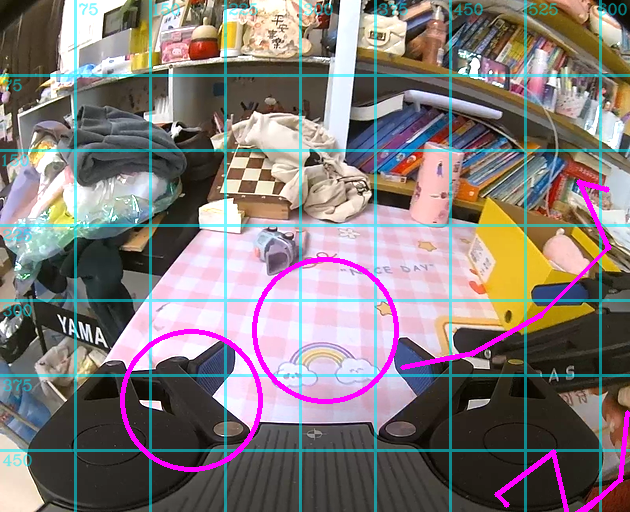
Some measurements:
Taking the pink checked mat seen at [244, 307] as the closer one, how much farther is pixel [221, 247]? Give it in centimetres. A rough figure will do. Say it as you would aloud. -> Ten centimetres.
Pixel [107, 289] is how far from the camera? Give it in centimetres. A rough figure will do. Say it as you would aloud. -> Thirty-five centimetres.
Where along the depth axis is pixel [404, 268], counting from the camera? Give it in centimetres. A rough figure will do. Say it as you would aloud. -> Forty-three centimetres.
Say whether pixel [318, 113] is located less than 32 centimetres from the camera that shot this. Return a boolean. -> False
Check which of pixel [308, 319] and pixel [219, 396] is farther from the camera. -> Pixel [308, 319].
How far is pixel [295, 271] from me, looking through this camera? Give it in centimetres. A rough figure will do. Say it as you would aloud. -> Forty centimetres.
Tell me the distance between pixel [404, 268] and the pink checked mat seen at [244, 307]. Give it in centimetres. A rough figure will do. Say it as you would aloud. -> Twenty-four centimetres.
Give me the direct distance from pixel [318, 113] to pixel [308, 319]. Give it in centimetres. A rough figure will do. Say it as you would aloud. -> Sixty-seven centimetres.
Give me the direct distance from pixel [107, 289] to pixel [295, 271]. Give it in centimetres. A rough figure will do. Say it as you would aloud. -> Twenty-eight centimetres.
